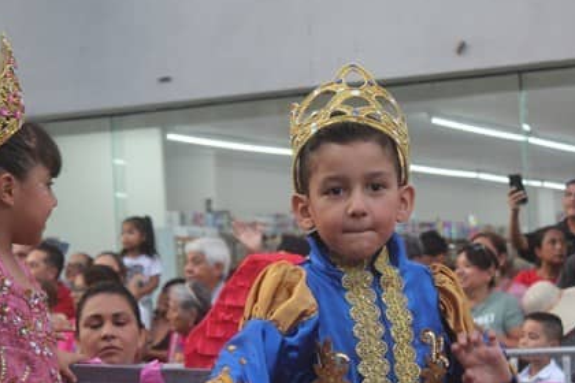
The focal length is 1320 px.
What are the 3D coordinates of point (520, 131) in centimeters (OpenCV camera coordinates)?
(203, -52, 1151)

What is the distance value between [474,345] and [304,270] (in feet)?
1.56

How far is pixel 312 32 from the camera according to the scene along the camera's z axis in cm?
1196

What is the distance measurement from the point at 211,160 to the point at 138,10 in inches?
64.0

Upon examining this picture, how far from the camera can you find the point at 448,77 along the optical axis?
38.0 feet

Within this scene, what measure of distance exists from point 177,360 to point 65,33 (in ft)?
22.1

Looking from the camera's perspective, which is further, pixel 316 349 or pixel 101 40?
pixel 101 40

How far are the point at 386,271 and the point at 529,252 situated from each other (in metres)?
6.18

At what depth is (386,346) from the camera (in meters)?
3.25

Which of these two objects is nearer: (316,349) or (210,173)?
(316,349)

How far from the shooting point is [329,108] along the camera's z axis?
3351mm

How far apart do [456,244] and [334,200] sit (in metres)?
8.67

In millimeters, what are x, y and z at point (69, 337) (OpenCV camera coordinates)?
(-1100, 735, 6685)

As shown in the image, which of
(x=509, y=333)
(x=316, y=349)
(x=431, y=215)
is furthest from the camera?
(x=431, y=215)

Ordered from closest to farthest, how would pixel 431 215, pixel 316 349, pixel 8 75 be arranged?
pixel 316 349
pixel 8 75
pixel 431 215

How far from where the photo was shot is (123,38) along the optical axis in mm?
12972

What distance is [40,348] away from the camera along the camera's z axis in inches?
150

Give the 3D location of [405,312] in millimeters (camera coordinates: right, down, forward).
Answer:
(299, 305, 3335)

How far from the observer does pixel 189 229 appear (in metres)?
13.1

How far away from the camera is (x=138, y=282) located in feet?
32.8

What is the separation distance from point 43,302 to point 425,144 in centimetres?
837

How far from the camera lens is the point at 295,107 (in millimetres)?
3581

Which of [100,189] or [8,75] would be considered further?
[100,189]
